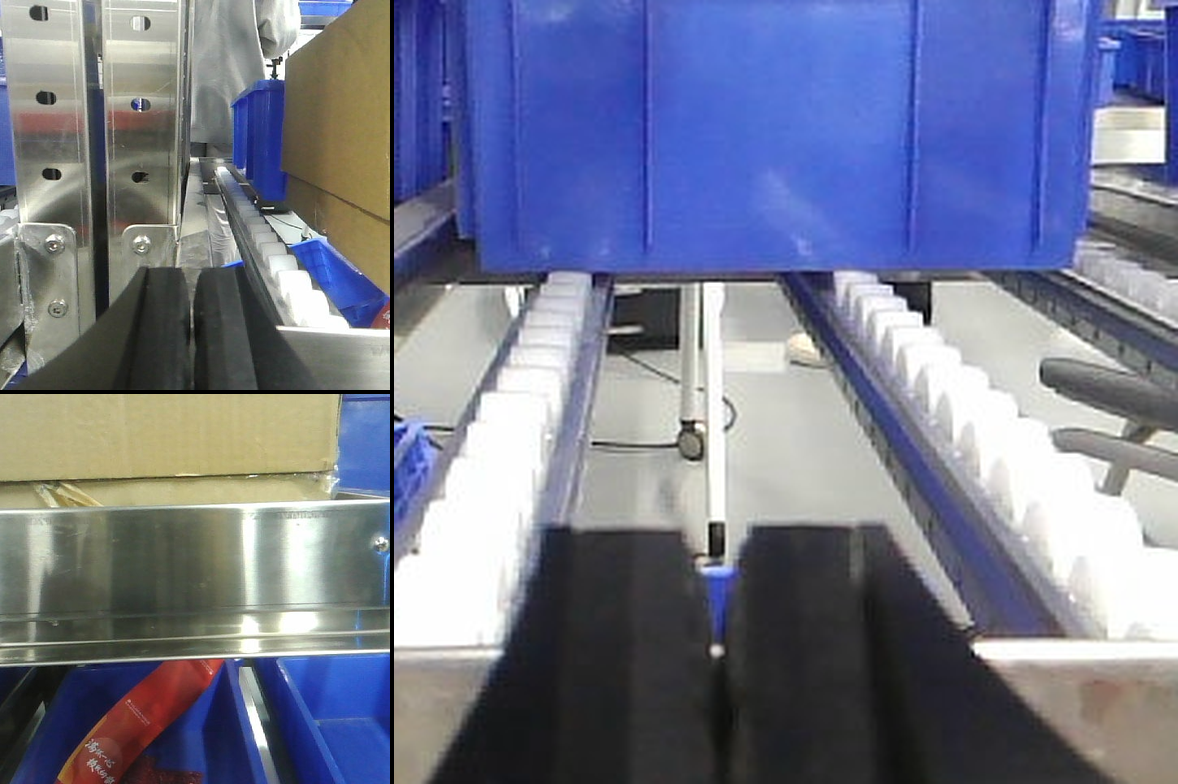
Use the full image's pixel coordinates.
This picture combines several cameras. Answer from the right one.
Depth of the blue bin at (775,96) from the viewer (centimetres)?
I'd say 66.7 centimetres.
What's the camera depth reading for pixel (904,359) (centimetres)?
About 52.8 centimetres from the camera.
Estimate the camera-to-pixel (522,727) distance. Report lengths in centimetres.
Close to 8.9 centimetres.
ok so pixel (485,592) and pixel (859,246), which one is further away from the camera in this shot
The farther one is pixel (859,246).
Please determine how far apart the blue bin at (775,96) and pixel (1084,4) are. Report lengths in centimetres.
approx 16.1 centimetres
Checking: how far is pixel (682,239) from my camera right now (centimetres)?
69.4 centimetres or so.
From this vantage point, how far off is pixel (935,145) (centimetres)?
68.4 centimetres or so.
